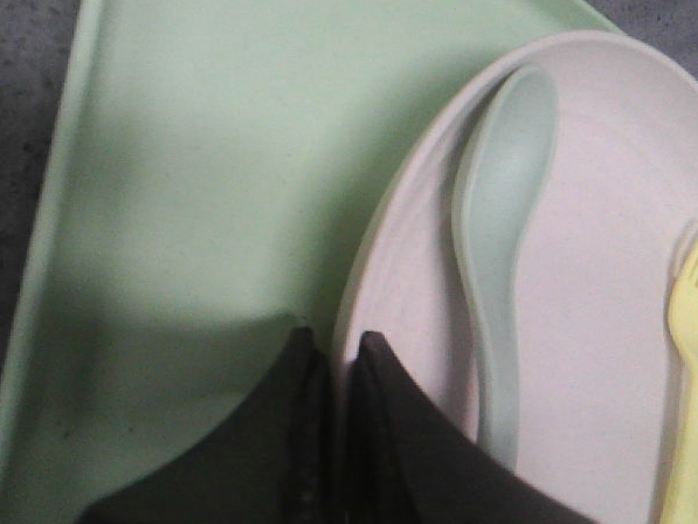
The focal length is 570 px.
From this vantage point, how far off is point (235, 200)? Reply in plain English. Maybe 12.3 cm.
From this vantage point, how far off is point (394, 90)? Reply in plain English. Maybe 15.6 cm.
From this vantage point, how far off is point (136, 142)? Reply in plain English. Maybe 11.1 cm.
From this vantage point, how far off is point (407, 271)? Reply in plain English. Maybe 15.0 cm.
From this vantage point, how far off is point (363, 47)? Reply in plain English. Maybe 15.0 cm.
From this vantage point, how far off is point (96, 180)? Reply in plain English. Maybe 10.5 cm.
